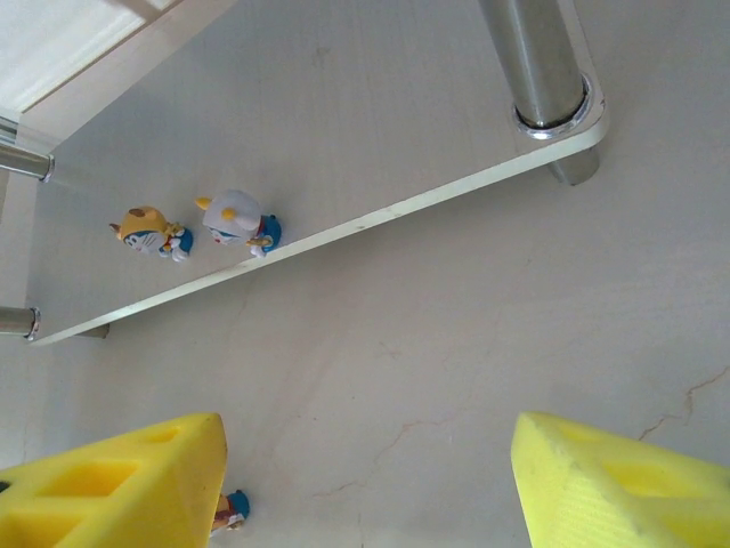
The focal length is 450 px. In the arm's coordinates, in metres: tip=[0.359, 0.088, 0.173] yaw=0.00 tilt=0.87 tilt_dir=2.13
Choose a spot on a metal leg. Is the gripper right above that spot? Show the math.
Metal leg: pixel (551, 91)
Where the gripper would land: (536, 404)
Offset right in the picture ≈ 0.033 m
Offset up in the picture ≈ 0.113 m
Picture right, in the arm's axes = (cos(yaw), sin(yaw)) = (cos(0.00), sin(0.00)) = (1.000, 0.000)
Picture up, in the arm's axes = (-sin(yaw), cos(yaw)) = (0.000, 1.000)
Move = offset right × picture right + offset up × picture up = 0.033 × (1.000, 0.000) + 0.113 × (0.000, 1.000) = (0.033, 0.113) m
New position = tip + move = (0.359, 0.088) + (0.033, 0.113) = (0.392, 0.201) m
Distance to move = √(0.033² + 0.113²) = 0.118 m
Lined up (within 0.02 m)? 0.118 ≥ 0.02, so no
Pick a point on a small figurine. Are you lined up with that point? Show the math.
Small figurine: pixel (234, 219)
Where the gripper would land: (536, 404)
Offset right in the picture ≈ -0.113 m
Offset up in the picture ≈ 0.087 m
Picture right, in the arm's axes = (cos(yaw), sin(yaw)) = (cos(0.00), sin(0.00)) = (1.000, 0.000)
Picture up, in the arm's axes = (-sin(yaw), cos(yaw)) = (0.000, 1.000)
Move = offset right × picture right + offset up × picture up = -0.113 × (1.000, 0.000) + 0.087 × (0.000, 1.000) = (-0.113, 0.087) m
New position = tip + move = (0.359, 0.088) + (-0.113, 0.087) = (0.246, 0.175) m
Distance to move = √((-0.113)² + 0.087²) = 0.143 m
Lined up (within 0.02 m)? 0.143 ≥ 0.02, so no
